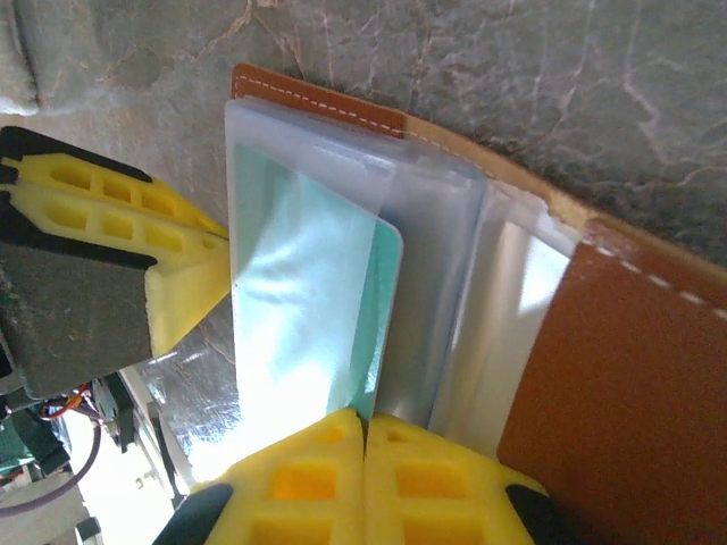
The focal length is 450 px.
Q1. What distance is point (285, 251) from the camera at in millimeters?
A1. 99mm

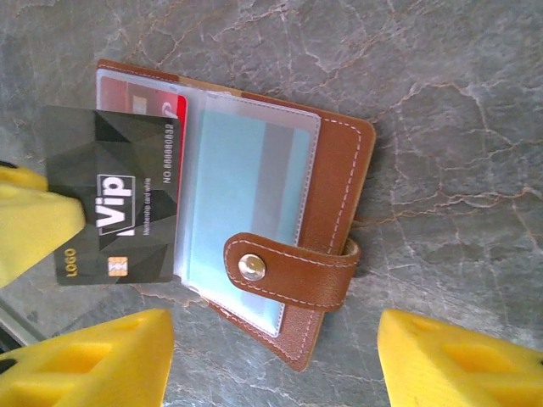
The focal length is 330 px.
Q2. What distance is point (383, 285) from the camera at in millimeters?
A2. 123mm

